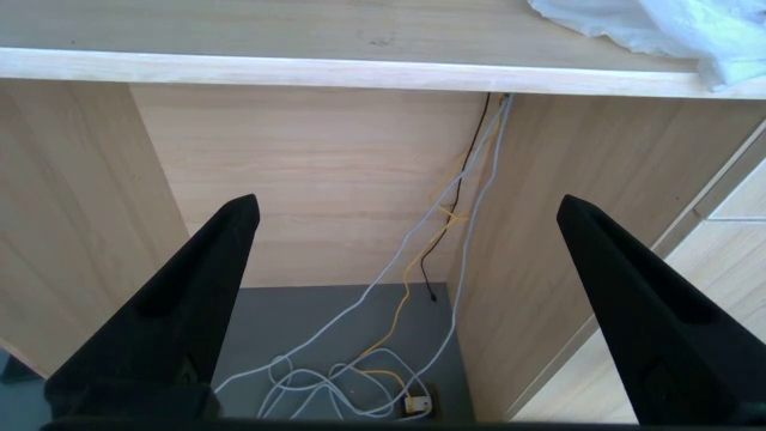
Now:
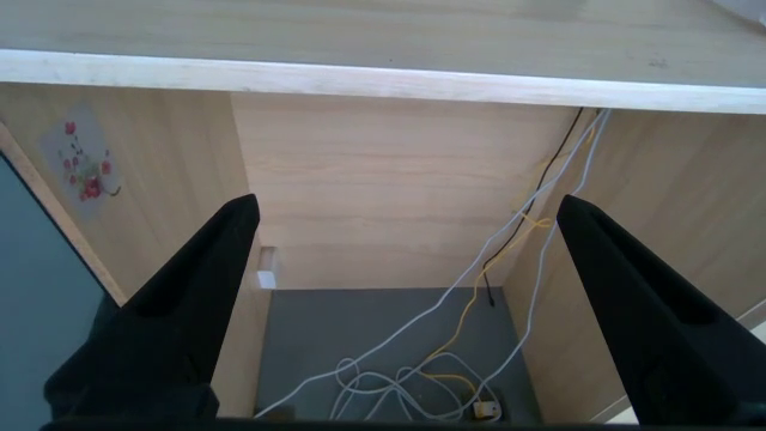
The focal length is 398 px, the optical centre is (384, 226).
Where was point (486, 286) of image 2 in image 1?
[425, 282]
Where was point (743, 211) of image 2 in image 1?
[604, 196]
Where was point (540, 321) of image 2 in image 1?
[471, 316]
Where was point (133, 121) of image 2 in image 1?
out of view
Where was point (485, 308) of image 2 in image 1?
[426, 304]
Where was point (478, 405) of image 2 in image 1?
[408, 400]
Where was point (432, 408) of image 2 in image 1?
[362, 404]
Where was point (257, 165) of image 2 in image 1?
[172, 162]
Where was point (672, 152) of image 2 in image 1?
[556, 140]
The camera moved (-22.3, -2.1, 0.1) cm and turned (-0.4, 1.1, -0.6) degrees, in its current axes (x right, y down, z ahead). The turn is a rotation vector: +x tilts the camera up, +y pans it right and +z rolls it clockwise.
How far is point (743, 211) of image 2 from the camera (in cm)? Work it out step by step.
Match in image 1: (604, 196)
Lens distortion: small
Without the rotation = (604, 196) rotated by (0.4, -1.1, 0.6) degrees = (595, 196)
Shift in x = 595 − 743 = -148 px
Pixels from centre = 595 − 384 = 211 px
Depth = (focal length × move right − pixels from centre × move ahead) / shift = (398 × (-22.3) − 211 × 0.1) / (-148) = (-8875.4 − 21.1) / (-148) = -8896.5 / (-148) = 60.1 cm
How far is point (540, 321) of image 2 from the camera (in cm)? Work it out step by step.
Match in image 1: (471, 316)
Lens distortion: small
Without the rotation = (471, 316) rotated by (0.4, -1.1, 0.6) degrees = (462, 314)
Shift in x = 462 − 540 = -78 px
Pixels from centre = 462 − 384 = 78 px
Depth = (focal length × move right − pixels from centre × move ahead) / shift = (398 × (-22.3) − 78 × 0.1) / (-78) = (-8875.4 − 7.8) / (-78) = -8883.2 / (-78) = 113.9 cm
